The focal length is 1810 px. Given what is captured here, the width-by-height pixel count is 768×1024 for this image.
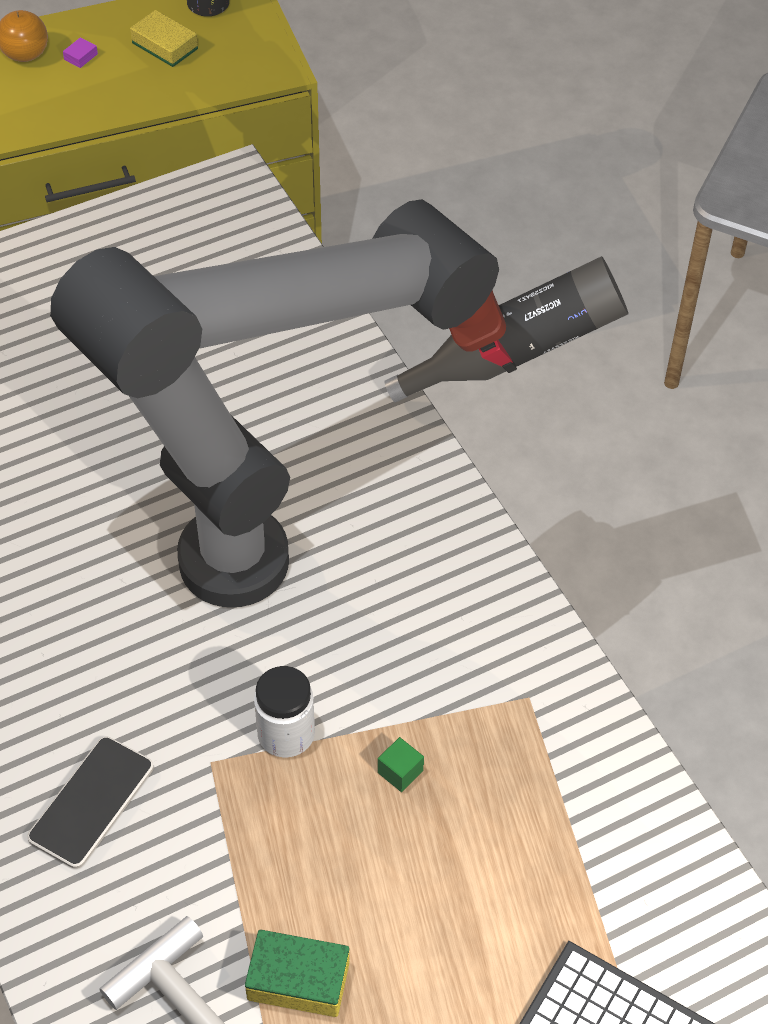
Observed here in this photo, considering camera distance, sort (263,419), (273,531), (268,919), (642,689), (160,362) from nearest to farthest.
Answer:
(160,362) → (268,919) → (273,531) → (263,419) → (642,689)

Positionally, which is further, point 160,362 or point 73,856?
point 73,856

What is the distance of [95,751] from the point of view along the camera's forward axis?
193.3 centimetres

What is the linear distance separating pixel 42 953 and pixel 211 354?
80.1cm

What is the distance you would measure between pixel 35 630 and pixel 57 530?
138mm

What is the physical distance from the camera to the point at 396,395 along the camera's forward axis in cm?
220.0

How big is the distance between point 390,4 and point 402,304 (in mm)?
2391

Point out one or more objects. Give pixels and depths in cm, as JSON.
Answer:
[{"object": "hammer", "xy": [163, 975], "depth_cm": 176.8}, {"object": "block", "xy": [400, 764], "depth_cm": 189.6}]

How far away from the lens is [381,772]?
75.54 inches

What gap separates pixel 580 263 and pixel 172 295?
2.073m

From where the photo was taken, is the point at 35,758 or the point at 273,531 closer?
the point at 35,758

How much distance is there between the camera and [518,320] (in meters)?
2.136

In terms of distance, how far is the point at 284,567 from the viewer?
6.745ft

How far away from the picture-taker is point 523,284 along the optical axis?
3582mm

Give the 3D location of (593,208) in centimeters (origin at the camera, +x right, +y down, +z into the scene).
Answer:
(43.0, -62.3, 370.8)

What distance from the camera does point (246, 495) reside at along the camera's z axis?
6.246 ft

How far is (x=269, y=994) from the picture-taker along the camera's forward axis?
1.754 meters

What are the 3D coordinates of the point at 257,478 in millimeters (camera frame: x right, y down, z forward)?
(-133, -35, 1897)
